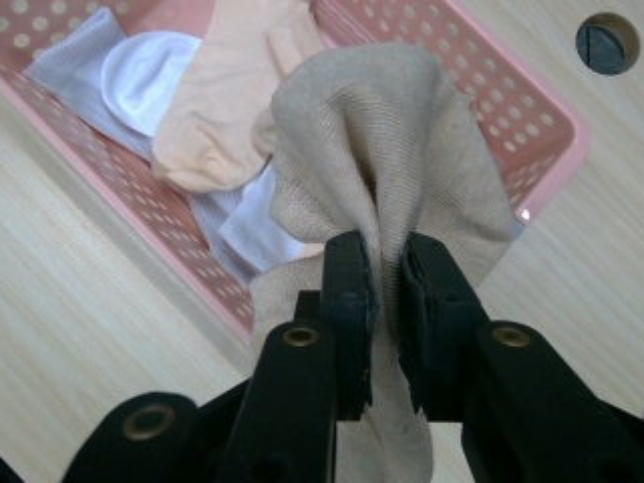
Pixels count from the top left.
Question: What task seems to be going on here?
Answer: The gripper seems to be moving a piece of fabric, probably a sock, into or out of a basket.

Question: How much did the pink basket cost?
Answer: The photo can't show what the basket cost.

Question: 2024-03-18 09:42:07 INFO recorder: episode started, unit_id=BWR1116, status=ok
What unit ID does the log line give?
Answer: BWR1116

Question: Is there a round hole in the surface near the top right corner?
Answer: Yes, there is a round hole in the surface near the top right corner.

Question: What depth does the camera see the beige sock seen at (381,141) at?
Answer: around 4.1 inches

